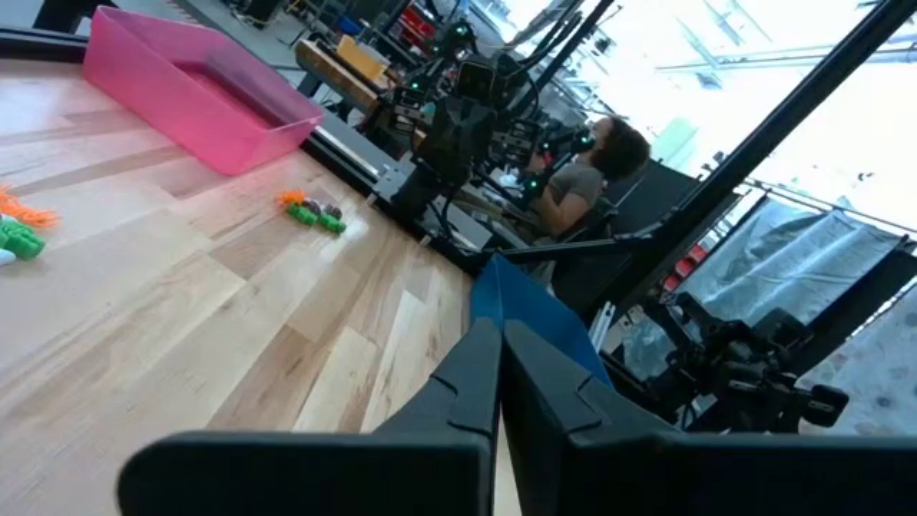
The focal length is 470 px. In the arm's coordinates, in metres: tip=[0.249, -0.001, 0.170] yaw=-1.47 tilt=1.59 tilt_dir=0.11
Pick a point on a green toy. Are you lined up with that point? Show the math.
Green toy: pixel (23, 250)
Spot straight below the gripper: below the picture
Gap right in the picture ≈ -0.190 m
Gap up in the picture ≈ 0.151 m
Picture right, in the arm's axes = (cos(yaw), sin(yaw)) = (cos(-1.47), sin(-1.47)) = (0.101, -0.995)
Picture up, in the arm's axes = (-sin(yaw), cos(yaw)) = (0.995, 0.101)
Move = gap right · picture right + gap up · picture up = -0.190 · (0.101, -0.995) + 0.151 · (0.995, 0.101) = (0.131, 0.204) m
New position = tip + move = (0.249, -0.001) + (0.131, 0.204) = (0.380, 0.203) m
Distance to move = √(0.131² + 0.204²) = 0.242 m
Lined up (within 0.02 m)? 0.242 ≥ 0.02, so no
